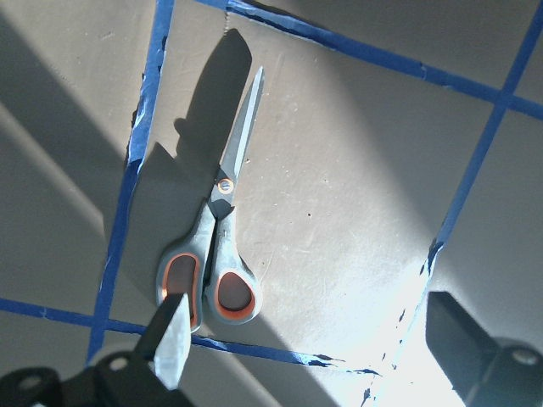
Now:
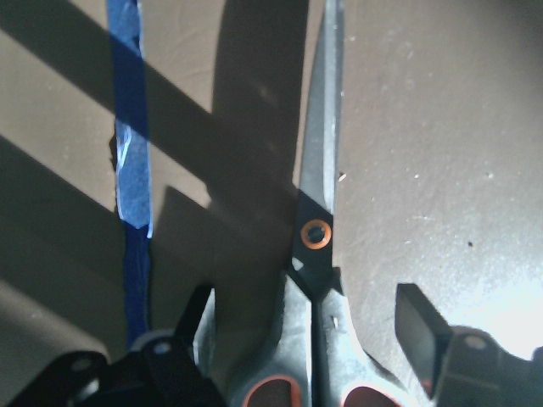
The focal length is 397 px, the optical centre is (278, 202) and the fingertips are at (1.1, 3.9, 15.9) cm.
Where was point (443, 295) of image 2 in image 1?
[289, 238]
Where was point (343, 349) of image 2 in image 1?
[226, 249]
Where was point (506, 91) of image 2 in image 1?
[343, 140]
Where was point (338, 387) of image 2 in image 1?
[219, 269]
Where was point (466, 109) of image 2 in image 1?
[319, 144]
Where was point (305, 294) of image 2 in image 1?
[213, 215]
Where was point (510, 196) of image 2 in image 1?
[335, 195]
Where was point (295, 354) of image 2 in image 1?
[201, 244]
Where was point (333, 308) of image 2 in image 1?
[226, 226]
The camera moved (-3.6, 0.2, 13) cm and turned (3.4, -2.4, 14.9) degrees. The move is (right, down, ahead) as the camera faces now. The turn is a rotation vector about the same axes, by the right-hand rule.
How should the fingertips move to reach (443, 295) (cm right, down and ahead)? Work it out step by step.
Match in image 1: (289, 238)
Lens distortion: small
With the camera's turn undone = (289, 238) rotated by (-3.4, 2.4, -14.9) degrees = (318, 256)
Shift in x = 318 - 443 = -125 px
Pixels from centre = 318 - 278 = 40 px
Depth = (focal length * move right - pixels from centre * move ahead) / shift = (397 * (-3.6) - 40 * 13) / (-125) = (-1429.2 - 520) / (-125) = -1949.2 / (-125) = 15.6 cm
Right of the camera = (x - centre x) * depth / focal length = (443 - 278) * 15.6 / 397 = 6.5 cm
Down from the camera = (y - centre y) * depth / focal length = (295 - 202) * 15.6 / 397 = 3.7 cm
From the fingertips = (right, down, depth) - fingertips = (6.5, 3.7, 15.6) - (1.1, 3.9, 15.9) = (5.4, -0.2, -0.3) cm
Between the fingers? no
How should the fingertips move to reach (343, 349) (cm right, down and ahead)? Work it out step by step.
Match in image 1: (226, 249)
Lens distortion: small
With the camera's turn undone = (226, 249) rotated by (-3.4, 2.4, -14.9) degrees = (259, 282)
Shift in x = 259 - 343 = -84 px
Pixels from centre = 259 - 278 = -19 px
Depth = (focal length * move right - pixels from centre * move ahead) / shift = (397 * (-3.6) - (-19) * 13) / (-84) = (-1429.2 - (-247)) / (-84) = -1182.2 / (-84) = 14.1 cm
Right of the camera = (x - centre x) * depth / focal length = (343 - 278) * 14.1 / 397 = 2.3 cm
Down from the camera = (y - centre y) * depth / focal length = (349 - 202) * 14.1 / 397 = 5.2 cm
From the fingertips = (right, down, depth) - fingertips = (2.3, 5.2, 14.1) - (1.1, 3.9, 15.9) = (1.2, 1.3, -1.8) cm
Between the fingers? yes
